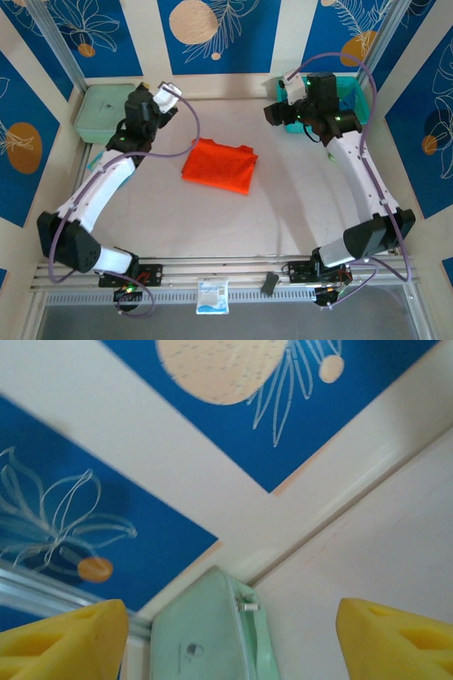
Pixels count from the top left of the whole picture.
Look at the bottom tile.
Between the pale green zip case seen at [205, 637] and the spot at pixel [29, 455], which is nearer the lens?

The spot at pixel [29, 455]

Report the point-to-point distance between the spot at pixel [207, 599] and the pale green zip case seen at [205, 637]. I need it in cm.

About 6.7 centimetres

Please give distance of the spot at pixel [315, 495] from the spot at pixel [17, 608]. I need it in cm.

About 53.8 centimetres

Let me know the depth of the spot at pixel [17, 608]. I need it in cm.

About 45.2 centimetres

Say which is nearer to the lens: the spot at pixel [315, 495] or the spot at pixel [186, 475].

The spot at pixel [186, 475]

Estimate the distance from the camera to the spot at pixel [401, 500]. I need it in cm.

About 44.1 centimetres

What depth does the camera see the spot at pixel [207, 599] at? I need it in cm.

About 50.7 centimetres

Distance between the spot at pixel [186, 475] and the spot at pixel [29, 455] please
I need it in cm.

About 21.1 centimetres

